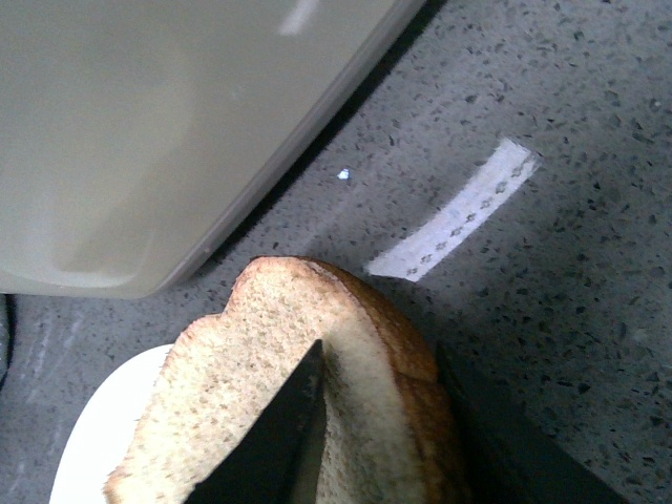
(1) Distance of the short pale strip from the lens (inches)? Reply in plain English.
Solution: Estimated at 4.9 inches.
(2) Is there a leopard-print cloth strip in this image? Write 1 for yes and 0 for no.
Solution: 0
